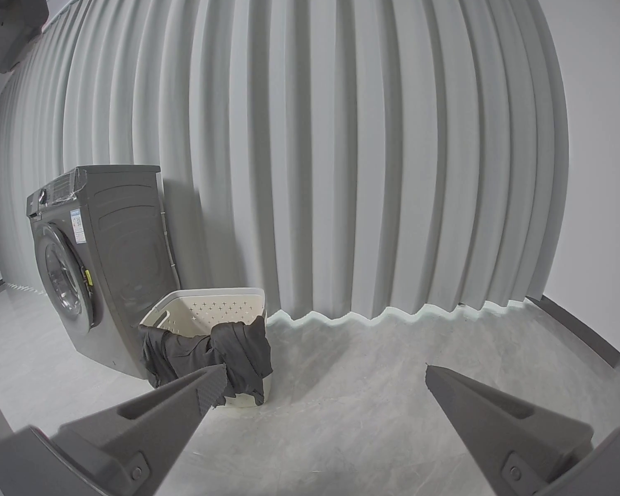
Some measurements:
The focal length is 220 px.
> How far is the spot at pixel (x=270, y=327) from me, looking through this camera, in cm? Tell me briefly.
Looking through the camera, the spot at pixel (x=270, y=327) is about 107.6 centimeters away.
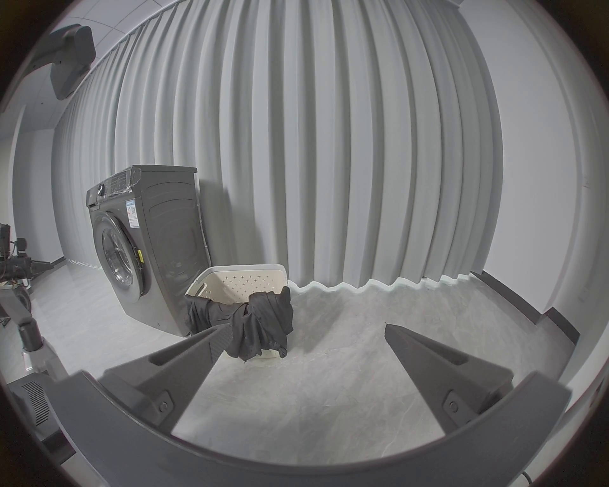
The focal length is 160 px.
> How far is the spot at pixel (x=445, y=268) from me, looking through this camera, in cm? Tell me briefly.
Looking through the camera, the spot at pixel (x=445, y=268) is about 107.2 centimeters away.
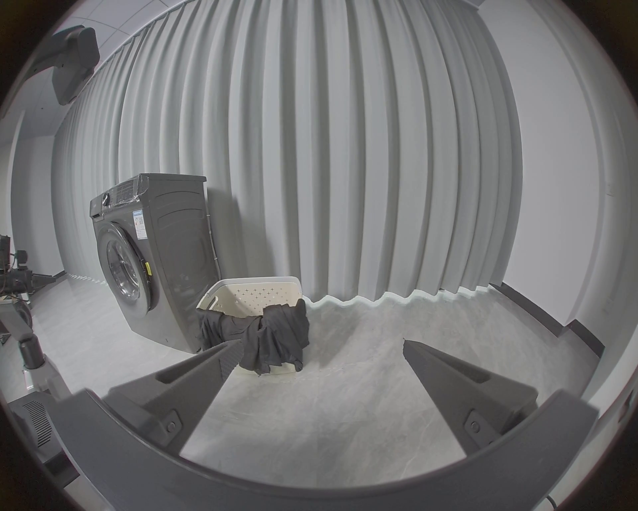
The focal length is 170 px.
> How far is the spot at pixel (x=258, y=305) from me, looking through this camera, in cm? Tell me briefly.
Looking through the camera, the spot at pixel (x=258, y=305) is about 77.4 centimeters away.
